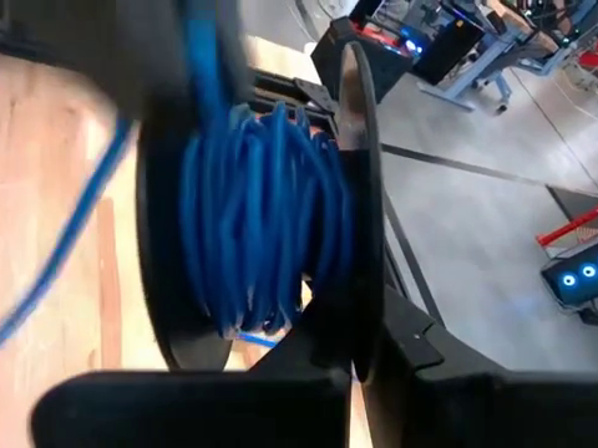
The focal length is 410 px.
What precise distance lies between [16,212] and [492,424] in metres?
0.394

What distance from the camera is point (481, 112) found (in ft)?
11.195

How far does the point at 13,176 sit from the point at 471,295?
6.396 ft

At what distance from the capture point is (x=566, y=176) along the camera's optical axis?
3.590 m

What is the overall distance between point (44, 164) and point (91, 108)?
3.62 inches

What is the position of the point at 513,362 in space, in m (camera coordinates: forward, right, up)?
(1.802, 1.006, -0.649)

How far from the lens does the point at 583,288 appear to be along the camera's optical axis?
2173 mm

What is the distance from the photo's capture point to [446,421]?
0.150ft

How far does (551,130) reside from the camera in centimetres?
417.4

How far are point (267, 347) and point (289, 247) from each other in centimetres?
31.2

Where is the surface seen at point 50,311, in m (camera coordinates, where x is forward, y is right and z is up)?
(0.309, -0.189, -0.067)

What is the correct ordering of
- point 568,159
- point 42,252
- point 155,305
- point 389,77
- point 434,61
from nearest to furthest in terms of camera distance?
point 155,305, point 42,252, point 389,77, point 434,61, point 568,159

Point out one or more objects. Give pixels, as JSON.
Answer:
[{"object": "blue cord", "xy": [254, 224]}]

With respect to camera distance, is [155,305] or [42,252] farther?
[42,252]

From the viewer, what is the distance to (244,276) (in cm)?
8.8

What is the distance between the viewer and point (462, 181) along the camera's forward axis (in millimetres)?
2529

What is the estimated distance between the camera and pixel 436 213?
7.094 feet

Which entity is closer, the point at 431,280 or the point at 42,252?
the point at 42,252
